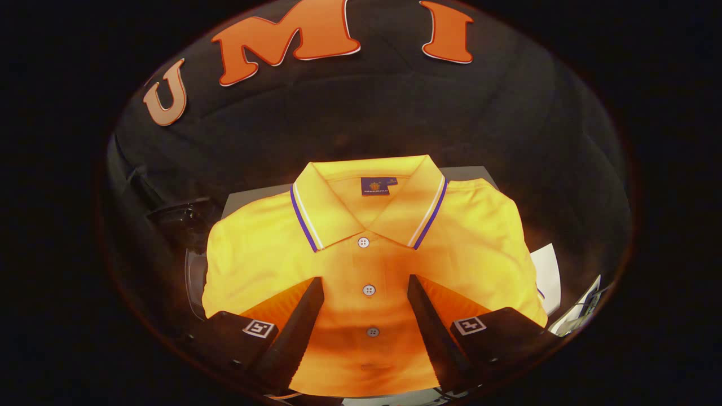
[request] closest to cam between the folded polo shirt at pixel (x=366, y=264) and the grey bench at pixel (x=467, y=173)?
a. the folded polo shirt
b. the grey bench
[reply] a
[request] camera to the point at (x=401, y=334) distance pls
a. 141 millimeters
b. 99 millimeters
[reply] b
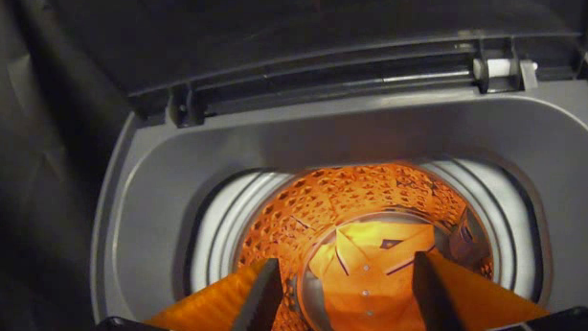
[request] closest to cam between the point at (x=259, y=6) and the point at (x=452, y=172)?
a. the point at (x=452, y=172)
b. the point at (x=259, y=6)
[reply] b
[request] camera to the washing machine at pixel (x=384, y=133) distance pls
a. 205 millimeters
b. 111 millimeters
[reply] a
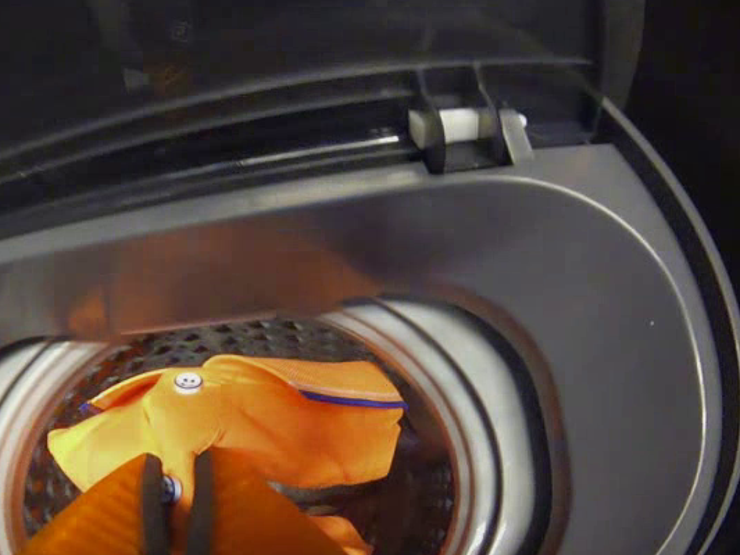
[request] closest to cam between the point at (x=486, y=383) and the point at (x=86, y=122)?
a. the point at (x=486, y=383)
b. the point at (x=86, y=122)
[reply] b
[request] camera to the point at (x=381, y=72) distance pls
a. 134 millimeters
b. 31 millimeters
c. 65 millimeters
d. 15 millimeters
[reply] a
